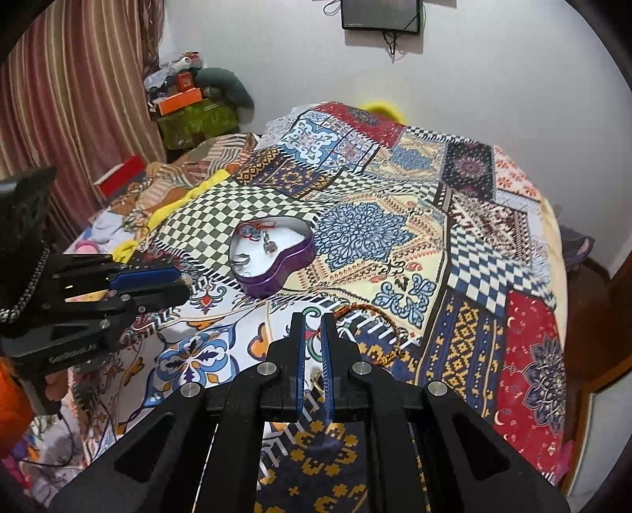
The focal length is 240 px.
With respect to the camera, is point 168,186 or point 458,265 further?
point 168,186

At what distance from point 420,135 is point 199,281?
2.339 ft

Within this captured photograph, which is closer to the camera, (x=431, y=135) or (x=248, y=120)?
(x=431, y=135)

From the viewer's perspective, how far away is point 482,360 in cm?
16.9

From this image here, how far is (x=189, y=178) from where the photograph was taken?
88.8cm

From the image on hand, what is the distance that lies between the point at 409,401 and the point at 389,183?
447mm

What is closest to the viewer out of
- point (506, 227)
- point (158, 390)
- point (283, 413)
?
point (283, 413)

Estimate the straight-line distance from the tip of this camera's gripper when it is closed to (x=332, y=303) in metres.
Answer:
0.08

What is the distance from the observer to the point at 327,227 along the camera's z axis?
1.010 ft

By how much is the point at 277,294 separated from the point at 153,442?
0.699 feet

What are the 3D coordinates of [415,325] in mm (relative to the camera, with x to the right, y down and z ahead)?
(93, 56, 192)

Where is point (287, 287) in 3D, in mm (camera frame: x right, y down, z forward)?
(-22, 29, 260)

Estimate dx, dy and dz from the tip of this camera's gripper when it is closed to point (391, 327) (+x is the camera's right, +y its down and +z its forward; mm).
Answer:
(68, 19, 62)

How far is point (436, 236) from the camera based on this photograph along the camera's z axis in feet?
0.85

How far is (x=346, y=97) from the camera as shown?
3.801ft

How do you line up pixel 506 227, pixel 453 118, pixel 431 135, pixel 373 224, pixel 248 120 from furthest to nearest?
pixel 248 120 → pixel 453 118 → pixel 431 135 → pixel 506 227 → pixel 373 224

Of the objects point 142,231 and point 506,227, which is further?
point 142,231

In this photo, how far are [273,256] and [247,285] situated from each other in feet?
0.14

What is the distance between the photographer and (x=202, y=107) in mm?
1229

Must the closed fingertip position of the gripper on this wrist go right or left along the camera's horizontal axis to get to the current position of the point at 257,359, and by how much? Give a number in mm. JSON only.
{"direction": "left", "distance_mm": 40}

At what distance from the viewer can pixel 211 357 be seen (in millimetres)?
174

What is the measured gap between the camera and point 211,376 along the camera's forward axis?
0.16 m

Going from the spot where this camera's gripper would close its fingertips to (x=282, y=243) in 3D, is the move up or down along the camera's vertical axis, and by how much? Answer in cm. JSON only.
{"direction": "up", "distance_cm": 5.6}

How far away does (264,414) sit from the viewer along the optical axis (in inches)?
2.60

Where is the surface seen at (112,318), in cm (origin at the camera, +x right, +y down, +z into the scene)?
(-11.5, 3.4, 10.7)

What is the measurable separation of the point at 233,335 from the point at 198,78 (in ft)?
5.26

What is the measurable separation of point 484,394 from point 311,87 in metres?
1.56
